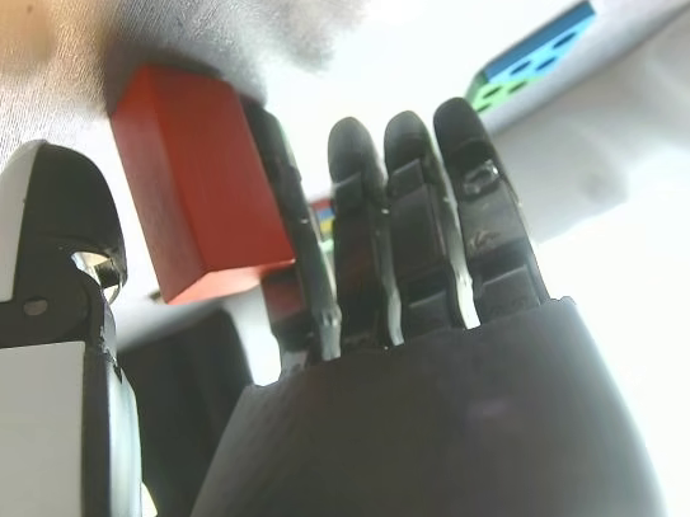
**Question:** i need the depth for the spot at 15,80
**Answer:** Approx. 9.8 cm.

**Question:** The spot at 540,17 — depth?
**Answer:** Approx. 19.0 cm.

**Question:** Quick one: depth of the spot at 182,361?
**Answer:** Approx. 73.3 cm.

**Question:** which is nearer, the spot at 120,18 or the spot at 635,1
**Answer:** The spot at 120,18.

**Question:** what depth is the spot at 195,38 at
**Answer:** Approx. 11.2 cm.

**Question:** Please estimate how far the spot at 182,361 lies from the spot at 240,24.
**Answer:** Approx. 71.3 cm.

